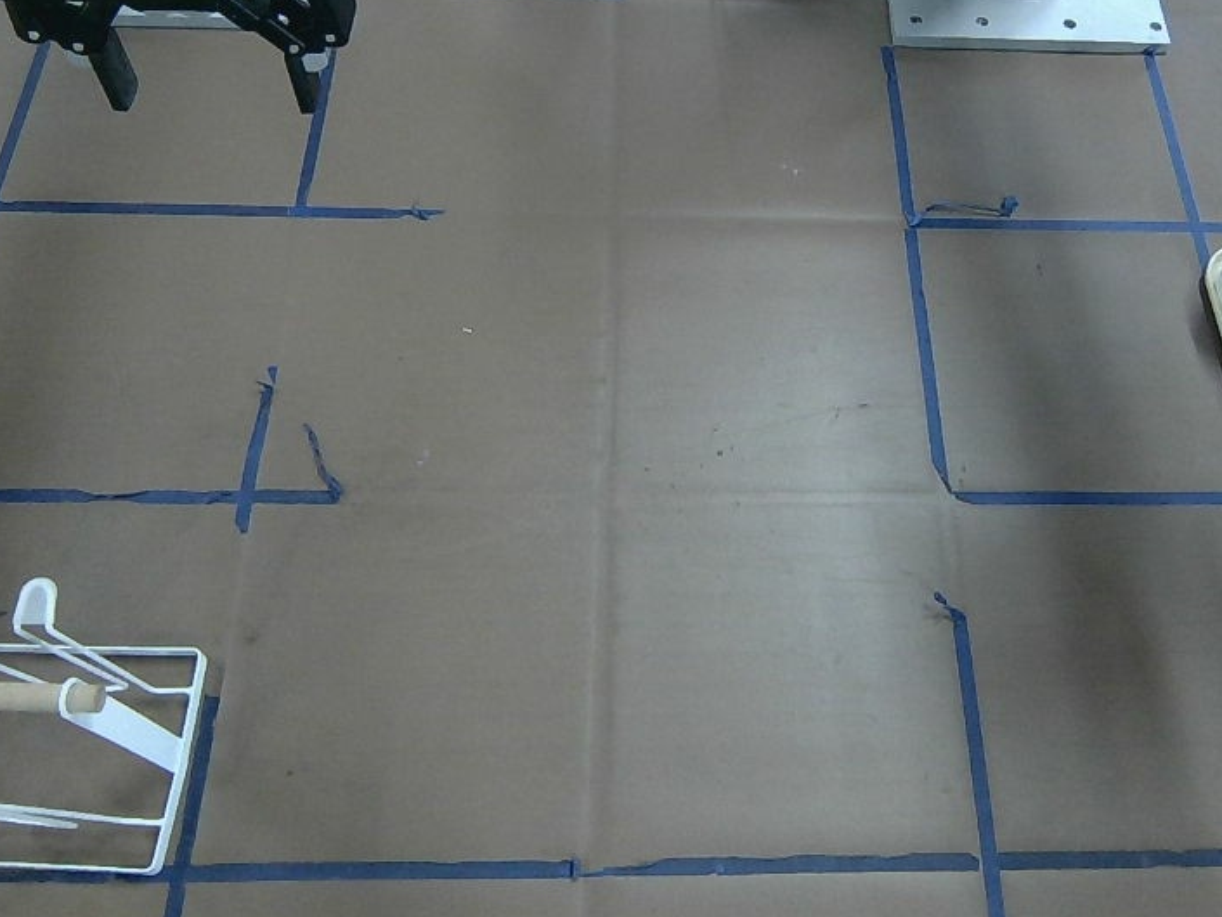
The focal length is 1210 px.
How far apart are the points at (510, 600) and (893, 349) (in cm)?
34.1
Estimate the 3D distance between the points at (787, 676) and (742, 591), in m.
0.064
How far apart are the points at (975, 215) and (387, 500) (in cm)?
51.2
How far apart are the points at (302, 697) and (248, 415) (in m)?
0.211
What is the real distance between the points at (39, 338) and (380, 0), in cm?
40.3
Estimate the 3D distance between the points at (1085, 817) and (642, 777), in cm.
28.2
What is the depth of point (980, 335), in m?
0.937
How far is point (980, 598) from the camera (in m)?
0.830
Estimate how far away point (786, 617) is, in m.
0.818
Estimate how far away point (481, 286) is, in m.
0.939
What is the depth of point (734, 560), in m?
0.837
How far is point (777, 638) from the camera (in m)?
0.810
